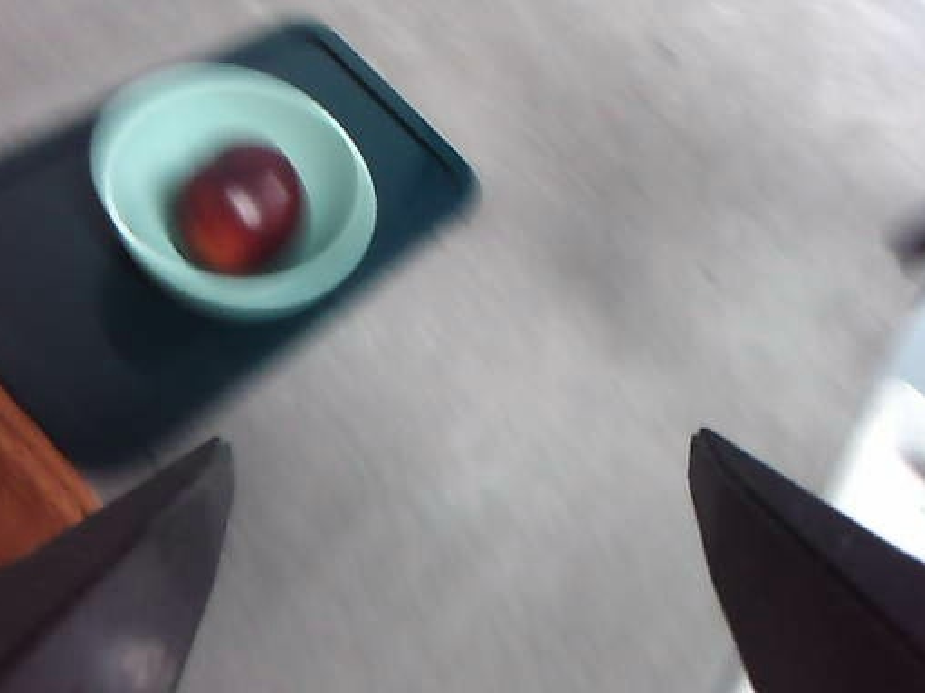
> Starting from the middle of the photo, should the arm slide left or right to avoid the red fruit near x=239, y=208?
right
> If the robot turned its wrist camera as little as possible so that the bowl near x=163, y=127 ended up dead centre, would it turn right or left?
left
